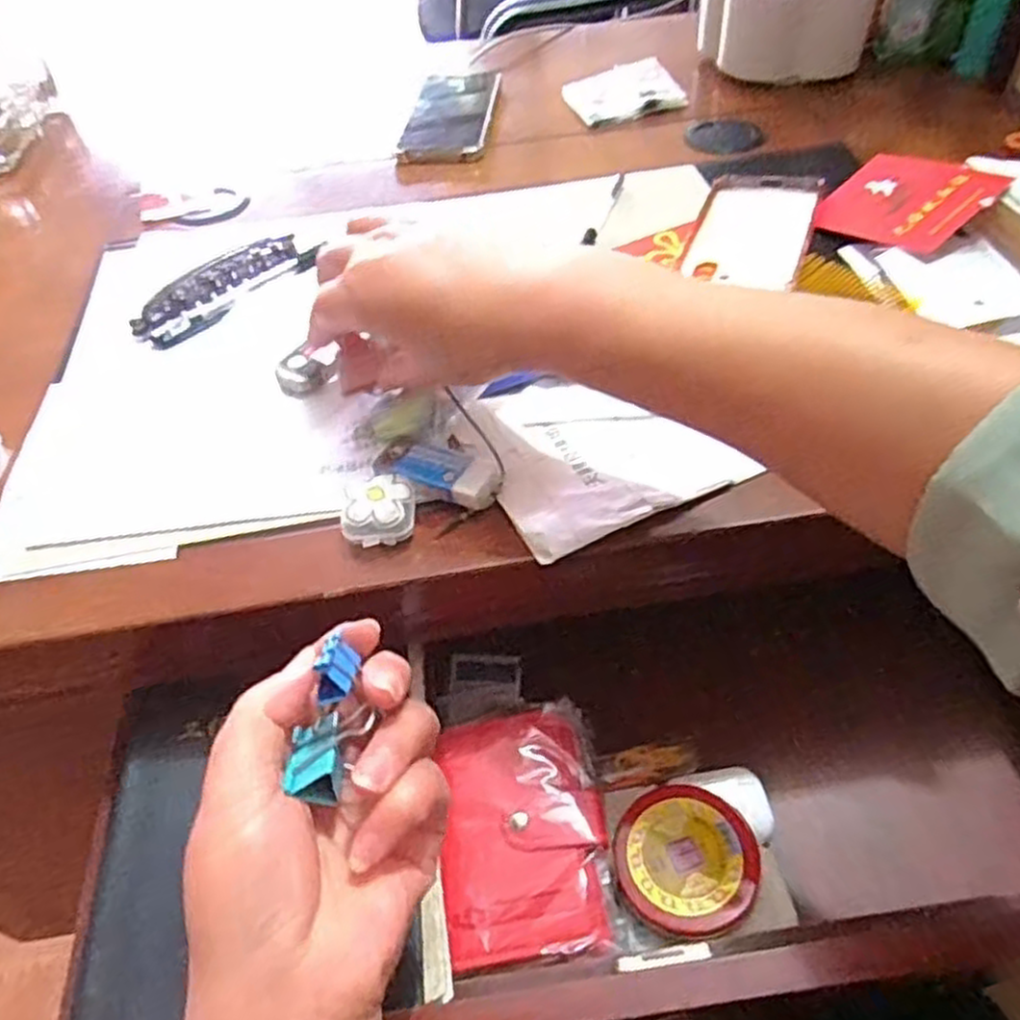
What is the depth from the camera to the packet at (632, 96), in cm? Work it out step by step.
Edge pixels: (567, 106), (675, 80)
Actual span across the line of sight ~ 9.8 cm
Span in pixels = sqrt((675 - 567)**2 + (106 - 80)**2) = 111 px
Focal length ~ 760 px
Distance from the camera = focal length * actual span / span in pixels = 760 * 9.8 / 111 = 67.1 cm
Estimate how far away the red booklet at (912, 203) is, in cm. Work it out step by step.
Edge pixels: (814, 225), (1011, 179)
Actual span across the line of sight ~ 13.1 cm
Span in pixels = sqrt((1011 - 814)**2 + (225 - 179)**2) = 202 px
Distance from the camera = focal length * actual span / span in pixels = 760 * 13.1 / 202 = 49.3 cm
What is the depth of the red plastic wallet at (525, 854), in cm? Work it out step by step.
Edge pixels: (504, 714), (533, 960)
Actual span across the line of sight ~ 12.2 cm
Span in pixels = sqrt((533 - 504)**2 + (960 - 714)**2) = 248 px
Distance from the camera = focal length * actual span / span in pixels = 760 * 12.2 / 248 = 37.4 cm
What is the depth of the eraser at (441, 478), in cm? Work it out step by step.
Edge pixels: (397, 458), (496, 496)
Actual span across the line of sight ~ 5.2 cm
Span in pixels = sqrt((496 - 397)**2 + (496 - 458)**2) = 106 px
Distance from the camera = focal length * actual span / span in pixels = 760 * 5.2 / 106 = 37.3 cm
